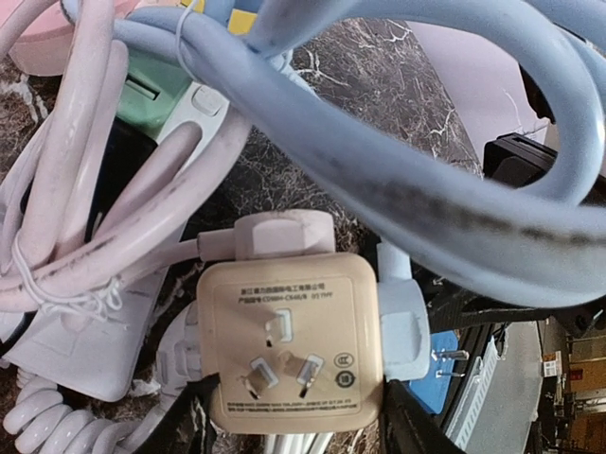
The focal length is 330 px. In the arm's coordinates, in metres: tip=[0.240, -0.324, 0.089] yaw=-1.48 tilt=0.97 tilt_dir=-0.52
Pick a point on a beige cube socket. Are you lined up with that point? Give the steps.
Beige cube socket: at (291, 326)
Spot straight below the gripper: (302, 400)
Offset right in the picture ≈ -0.008 m
Offset up in the picture ≈ 0.025 m
Picture right, in the arm's axes = (cos(yaw), sin(yaw)) = (cos(-1.48), sin(-1.48)) = (0.091, -0.996)
Picture up, in the arm's axes = (-sin(yaw), cos(yaw)) = (0.996, 0.091)
Move = offset right × picture right + offset up × picture up = -0.008 × (0.091, -0.996) + 0.025 × (0.996, 0.091) = (0.024, 0.010) m
Goal = tip + move = (0.240, -0.324) + (0.024, 0.010) = (0.264, -0.314) m
Length of the move = √(0.024² + 0.010²) = 0.026 m
Lined up (within 0.02 m)? 0.026 ≥ 0.02, so no
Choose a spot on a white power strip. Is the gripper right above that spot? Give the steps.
White power strip: at (91, 361)
Spot straight below the gripper: (302, 400)
Offset right in the picture ≈ -0.059 m
Offset up in the picture ≈ 0.007 m
Picture right, in the arm's axes = (cos(yaw), sin(yaw)) = (cos(-1.48), sin(-1.48)) = (0.091, -0.996)
Picture up, in the arm's axes = (-sin(yaw), cos(yaw)) = (0.996, 0.091)
Move = offset right × picture right + offset up × picture up = -0.059 × (0.091, -0.996) + 0.007 × (0.996, 0.091) = (0.002, 0.059) m
Goal = tip + move = (0.240, -0.324) + (0.002, 0.059) = (0.242, -0.265) m
Length of the move = √(0.002² + 0.059²) = 0.059 m
Lined up (within 0.02 m)? 0.059 ≥ 0.02, so no
